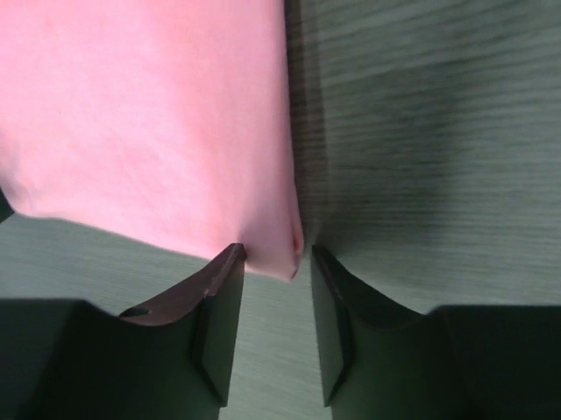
[INFO] point (317, 126) behind point (505, 115) (depth): 29 mm
[INFO] which farther point (225, 154) vs point (452, 135): point (225, 154)
[INFO] distance from point (505, 115) to point (452, 135): 14 mm
[INFO] point (466, 189) depth (from camera): 109 mm
[INFO] distance between point (524, 50) and point (466, 189): 41 mm
